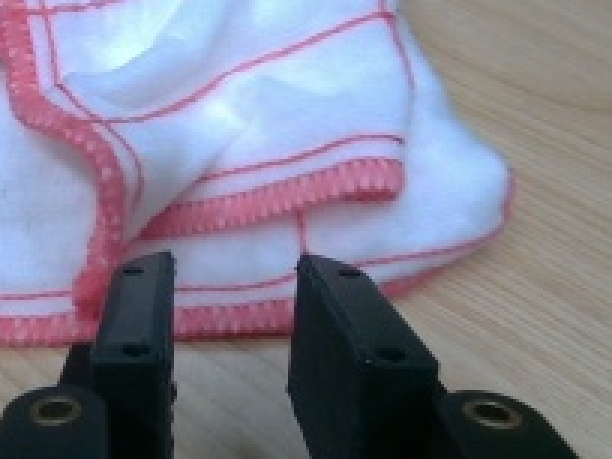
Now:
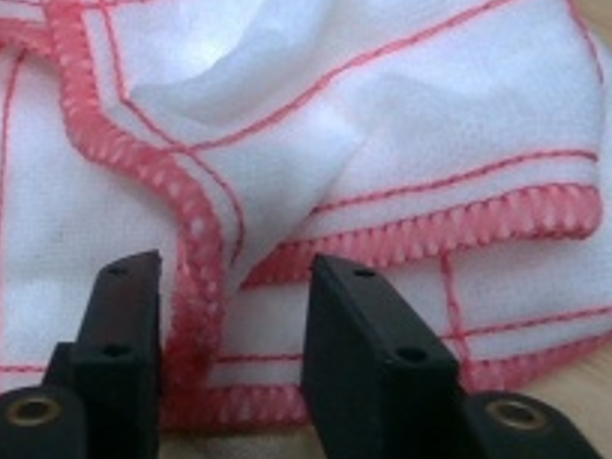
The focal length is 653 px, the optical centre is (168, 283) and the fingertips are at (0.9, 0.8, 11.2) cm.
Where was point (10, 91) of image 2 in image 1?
out of view
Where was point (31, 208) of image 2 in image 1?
out of view
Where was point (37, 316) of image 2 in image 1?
out of view
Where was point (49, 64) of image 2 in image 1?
out of view
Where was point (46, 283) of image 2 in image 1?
out of view
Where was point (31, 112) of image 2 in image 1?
out of view
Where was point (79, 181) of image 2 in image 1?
[20, 150]
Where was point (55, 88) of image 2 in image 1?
[3, 75]
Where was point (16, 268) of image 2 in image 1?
out of view
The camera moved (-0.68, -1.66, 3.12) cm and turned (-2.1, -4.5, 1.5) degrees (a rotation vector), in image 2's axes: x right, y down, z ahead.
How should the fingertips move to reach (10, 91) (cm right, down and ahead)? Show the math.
Match in image 1: out of view, so can't triangulate
Estimated depth ~ 12.3 cm
Right of the camera = (x - centre x) * depth / focal length = (10 - 168) * 12.3 / 653 = -3.0 cm
Down from the camera = (y - centre y) * depth / focal length = (91 - 283) * 12.3 / 653 = -3.6 cm
From the fingertips = (right, down, depth) - fingertips = (-3.0, -3.6, 12.3) - (0.9, 0.8, 11.2) = (-3.9, -4.4, 1.1) cm
Between the fingers? no
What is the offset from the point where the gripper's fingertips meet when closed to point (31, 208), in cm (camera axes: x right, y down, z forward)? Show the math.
Match in image 1: out of view, so can't triangulate
Estimated depth ~ 11.8 cm
Right of the camera = (x - centre x) * depth / focal length = (31 - 168) * 11.8 / 653 = -2.5 cm
Down from the camera = (y - centre y) * depth / focal length = (208 - 283) * 11.8 / 653 = -1.4 cm
From the fingertips = (right, down, depth) - fingertips = (-2.5, -1.4, 11.8) - (0.9, 0.8, 11.2) = (-3.4, -2.2, 0.6) cm
Between the fingers? no
